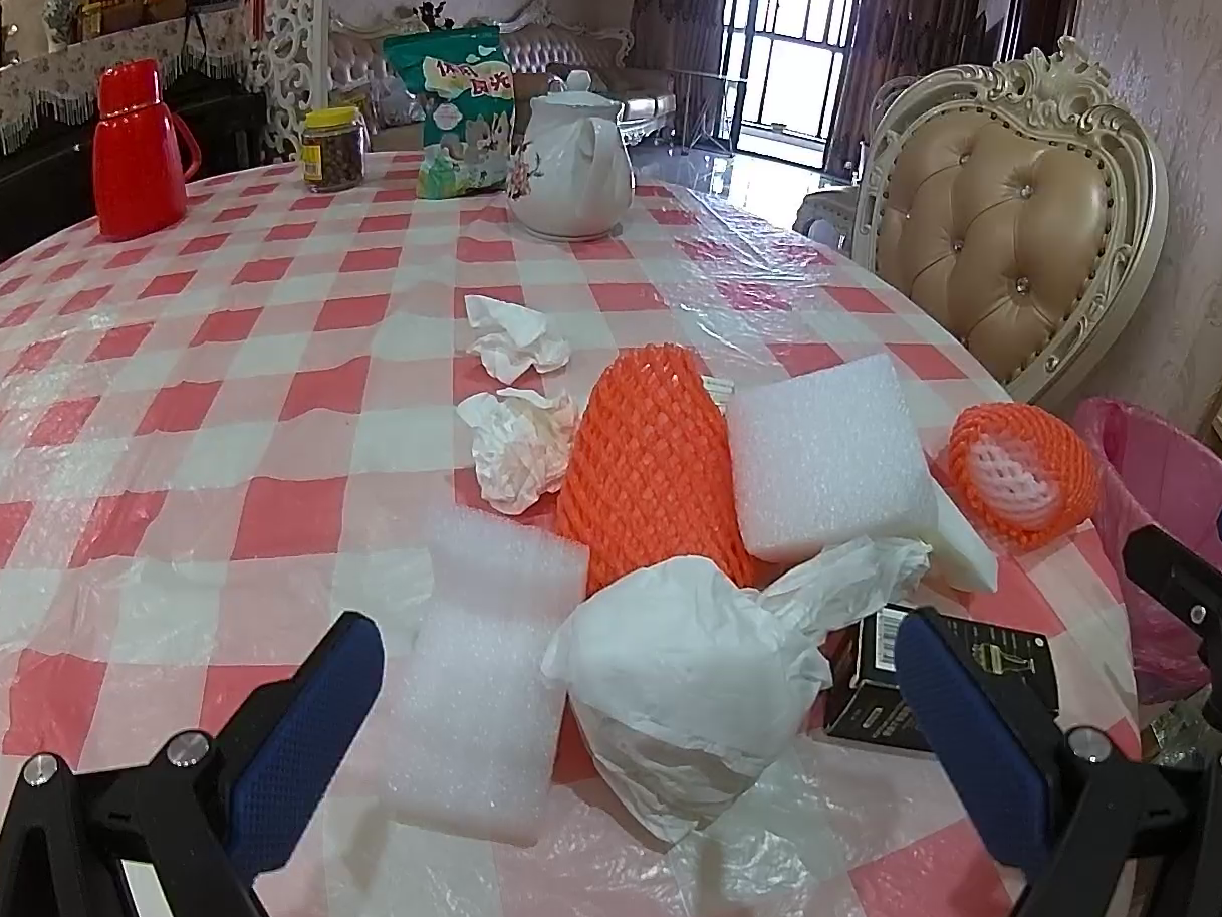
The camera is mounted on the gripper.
(1) If the image were rotated 90 degrees counterclockwise, would the teapot be below or above the white foam block @ 824,457?
(a) below
(b) above
Solution: a
(2) If the white foam block @ 824,457 and the teapot swapped places, would the white foam block @ 824,457 end up farther left in the picture?
(a) no
(b) yes
Solution: b
(3) If someone denied that the white foam block @ 824,457 is nearer the camera than the teapot, would they be right or wrong?
(a) right
(b) wrong
Solution: b
(4) Compared with the white foam block @ 824,457, is the teapot the object that calls for a wider grip from the robot hand?
(a) no
(b) yes
Solution: b
